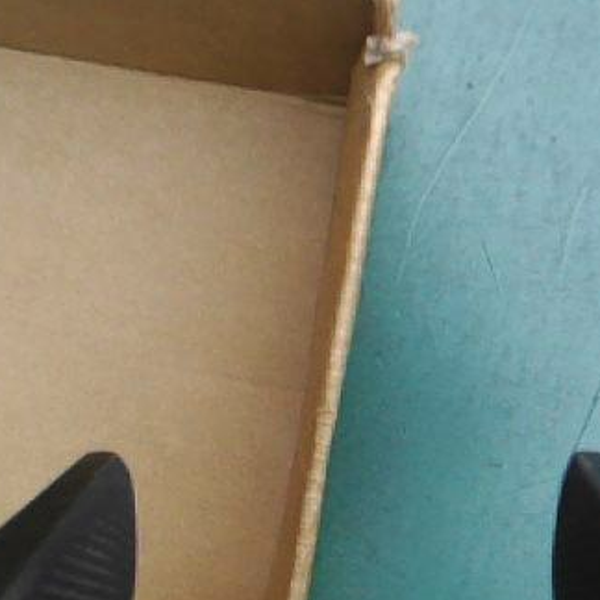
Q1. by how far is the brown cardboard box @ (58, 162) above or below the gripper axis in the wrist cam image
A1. Up 0.5 cm

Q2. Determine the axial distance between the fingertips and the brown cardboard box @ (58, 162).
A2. 17.9 cm

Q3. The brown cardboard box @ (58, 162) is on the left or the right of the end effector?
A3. Left

